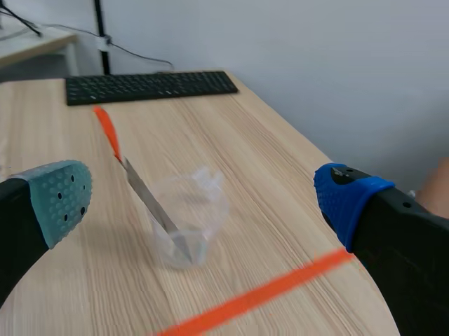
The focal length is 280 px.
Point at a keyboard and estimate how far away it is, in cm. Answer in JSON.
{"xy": [151, 85], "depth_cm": 68.0}
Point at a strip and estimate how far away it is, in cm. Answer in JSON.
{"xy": [259, 297], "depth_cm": 33.1}
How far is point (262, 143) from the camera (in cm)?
58.3
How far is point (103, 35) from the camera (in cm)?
70.6
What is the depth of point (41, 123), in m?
0.53
